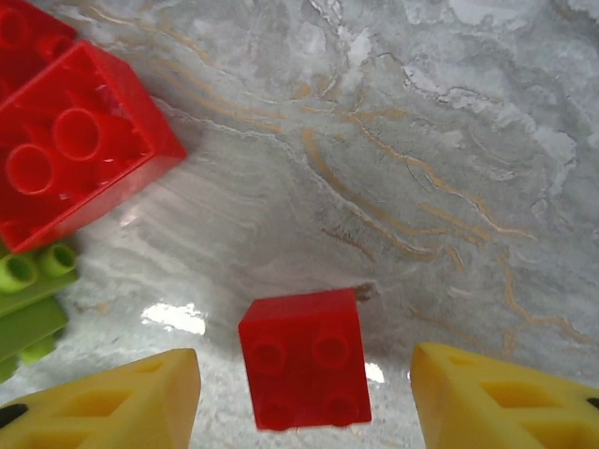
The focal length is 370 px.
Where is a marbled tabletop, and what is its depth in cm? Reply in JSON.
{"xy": [420, 140], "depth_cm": 10.3}
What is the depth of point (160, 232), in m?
0.11
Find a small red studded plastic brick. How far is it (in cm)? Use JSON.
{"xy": [304, 360], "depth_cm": 8.7}
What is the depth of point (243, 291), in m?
0.11
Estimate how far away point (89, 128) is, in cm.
9.1
